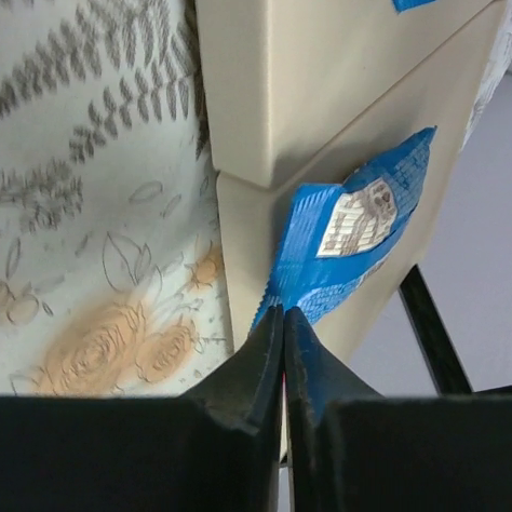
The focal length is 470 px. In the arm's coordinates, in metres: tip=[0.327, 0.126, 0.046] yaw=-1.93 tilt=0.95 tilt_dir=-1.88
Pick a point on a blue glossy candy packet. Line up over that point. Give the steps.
Blue glossy candy packet: at (350, 215)
Going straight down, the gripper lands at: (182, 255)
Offset right in the picture ≈ 0.029 m
Offset up in the picture ≈ 0.024 m
Picture right, in the arm's axes = (cos(yaw), sin(yaw)) = (cos(-1.93), sin(-1.93)) = (-0.352, -0.936)
Picture up, in the arm's axes = (-sin(yaw), cos(yaw)) = (0.936, -0.352)
Move = offset right × picture right + offset up × picture up = 0.029 × (-0.352, -0.936) + 0.024 × (0.936, -0.352) = (0.012, -0.036) m
Target = tip + move = (0.327, 0.126) + (0.012, -0.036) = (0.339, 0.090) m
Distance to move = √(0.012² + (-0.036)²) = 0.038 m
Already lined up (within 0.02 m)? 0.038 ≥ 0.02, so no
